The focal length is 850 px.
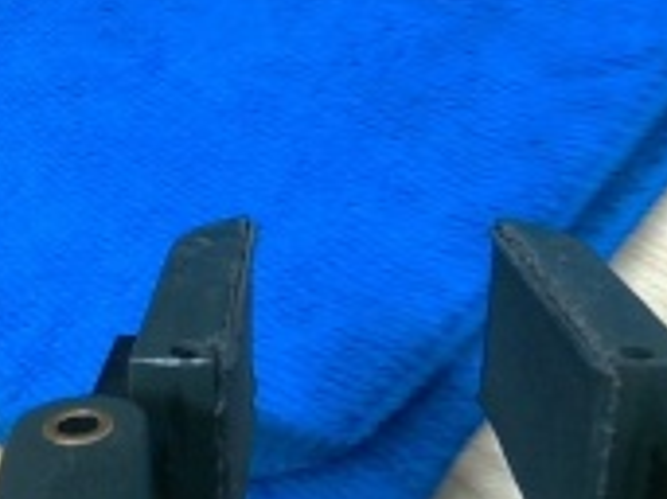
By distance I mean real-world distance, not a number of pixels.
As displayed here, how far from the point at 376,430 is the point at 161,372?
70 millimetres

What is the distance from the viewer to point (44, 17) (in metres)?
0.18

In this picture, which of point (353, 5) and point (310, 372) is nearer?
point (310, 372)

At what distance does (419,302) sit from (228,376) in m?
0.07

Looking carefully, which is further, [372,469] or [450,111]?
[450,111]

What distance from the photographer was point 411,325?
14.0cm

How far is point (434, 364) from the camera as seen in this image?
13.8 centimetres

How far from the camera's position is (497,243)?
97 millimetres

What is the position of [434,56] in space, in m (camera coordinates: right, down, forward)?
(0.020, -0.039, 0.172)

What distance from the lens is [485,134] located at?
0.16 meters

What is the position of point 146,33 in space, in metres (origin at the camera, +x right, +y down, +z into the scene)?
(-0.040, -0.047, 0.181)

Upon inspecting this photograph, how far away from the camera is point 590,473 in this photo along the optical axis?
0.07 meters

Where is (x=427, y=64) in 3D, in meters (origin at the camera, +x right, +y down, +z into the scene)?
(0.019, -0.037, 0.171)

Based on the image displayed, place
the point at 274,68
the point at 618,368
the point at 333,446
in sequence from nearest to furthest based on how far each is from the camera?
the point at 618,368, the point at 333,446, the point at 274,68

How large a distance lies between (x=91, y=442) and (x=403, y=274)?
0.09 metres

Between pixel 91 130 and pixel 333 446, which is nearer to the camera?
pixel 333 446

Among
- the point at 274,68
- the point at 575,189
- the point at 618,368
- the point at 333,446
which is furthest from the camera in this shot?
the point at 274,68

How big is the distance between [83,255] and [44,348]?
0.02 meters

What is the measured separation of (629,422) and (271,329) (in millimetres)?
75

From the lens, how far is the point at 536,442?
3.43 inches

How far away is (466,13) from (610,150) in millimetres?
43

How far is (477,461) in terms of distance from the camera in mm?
136

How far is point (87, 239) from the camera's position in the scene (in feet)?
0.51
